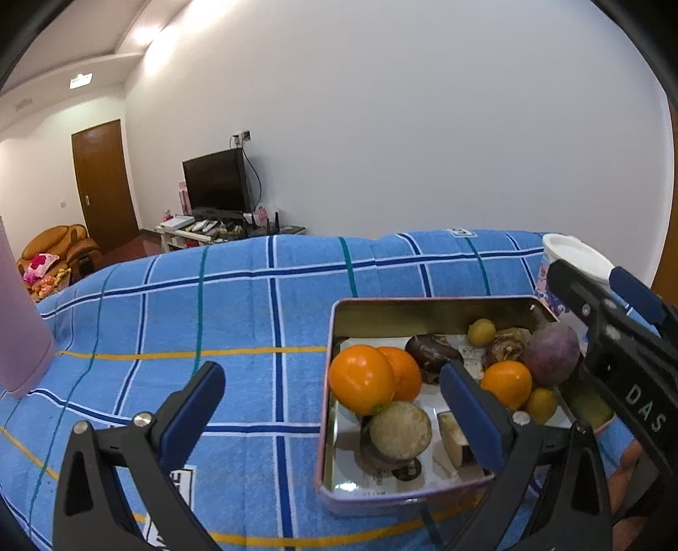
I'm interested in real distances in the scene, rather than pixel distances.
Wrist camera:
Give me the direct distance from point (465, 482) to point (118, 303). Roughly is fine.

36 centimetres.

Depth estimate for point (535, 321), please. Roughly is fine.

20 centimetres.

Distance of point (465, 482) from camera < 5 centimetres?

No.

